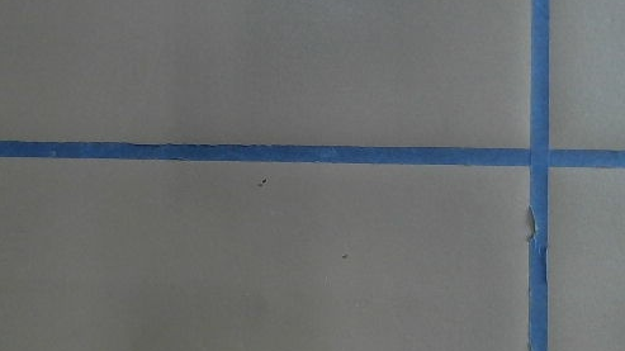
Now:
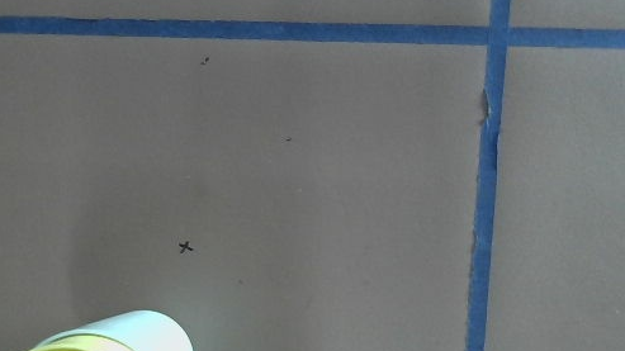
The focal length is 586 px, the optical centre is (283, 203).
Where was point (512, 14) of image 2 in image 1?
[551, 137]
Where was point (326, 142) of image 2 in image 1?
[381, 259]
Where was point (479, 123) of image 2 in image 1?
[527, 239]
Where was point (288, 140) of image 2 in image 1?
[344, 257]
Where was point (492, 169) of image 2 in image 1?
[542, 282]
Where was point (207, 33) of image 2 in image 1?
[264, 157]
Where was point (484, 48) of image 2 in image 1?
[527, 169]
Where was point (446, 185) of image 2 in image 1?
[499, 299]
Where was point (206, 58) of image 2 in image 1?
[263, 181]
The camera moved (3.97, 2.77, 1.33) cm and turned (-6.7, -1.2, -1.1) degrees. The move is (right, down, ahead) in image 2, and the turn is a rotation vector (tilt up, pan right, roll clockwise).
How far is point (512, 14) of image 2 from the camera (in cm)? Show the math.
Same point in image 1: (551, 137)
Lens distortion: small
Without the rotation = (551, 137) rotated by (6.7, 1.2, 1.1) degrees = (573, 71)
Disparity in x = 573 − 512 = 61 px
Pixels from centre = 573 − 283 = 290 px
Depth = (focal length × move right − pixels from centre × move ahead) ÷ disparity = (586 × 3.97 − 290 × 1.33) ÷ 61 = (2326.42 − 385.7) ÷ 61 = 1940.72 ÷ 61 = 31.8 cm
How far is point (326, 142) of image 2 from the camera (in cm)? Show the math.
Same point in image 1: (381, 259)
Lens distortion: small
Without the rotation = (381, 259) rotated by (6.7, 1.2, 1.1) degrees = (393, 192)
Disparity in x = 393 − 326 = 67 px
Pixels from centre = 393 − 283 = 110 px
Depth = (focal length × move right − pixels from centre × move ahead) ÷ disparity = (586 × 3.97 − 110 × 1.33) ÷ 67 = (2326.42 − 146.3) ÷ 67 = 2180.12 ÷ 67 = 32.5 cm
